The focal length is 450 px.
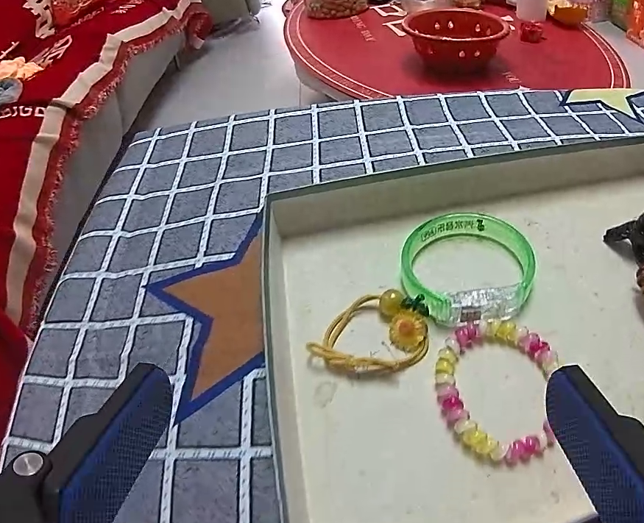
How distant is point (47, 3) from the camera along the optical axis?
1504 mm

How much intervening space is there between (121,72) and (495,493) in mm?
1420

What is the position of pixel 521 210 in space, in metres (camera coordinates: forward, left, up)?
(0.272, -0.128, 0.032)

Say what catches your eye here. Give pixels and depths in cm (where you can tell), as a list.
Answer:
- tray (279,396): 18.8 cm
- green bangle (466,272)

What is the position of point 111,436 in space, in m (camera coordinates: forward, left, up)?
(0.082, 0.044, -0.036)

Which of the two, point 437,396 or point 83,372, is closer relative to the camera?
point 437,396

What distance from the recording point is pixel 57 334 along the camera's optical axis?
0.861 ft

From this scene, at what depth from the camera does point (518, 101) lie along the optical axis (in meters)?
0.38

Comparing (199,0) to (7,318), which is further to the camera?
(199,0)

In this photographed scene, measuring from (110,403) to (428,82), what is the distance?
686 mm

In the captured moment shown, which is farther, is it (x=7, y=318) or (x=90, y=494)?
(x=7, y=318)

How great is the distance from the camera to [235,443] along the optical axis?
0.20m

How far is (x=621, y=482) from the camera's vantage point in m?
0.07

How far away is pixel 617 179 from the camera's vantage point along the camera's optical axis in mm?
279

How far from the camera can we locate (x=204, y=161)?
1.233 ft

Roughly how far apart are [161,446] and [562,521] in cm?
18.9

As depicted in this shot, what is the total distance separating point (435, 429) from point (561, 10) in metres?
0.97

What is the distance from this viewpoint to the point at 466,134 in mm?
346
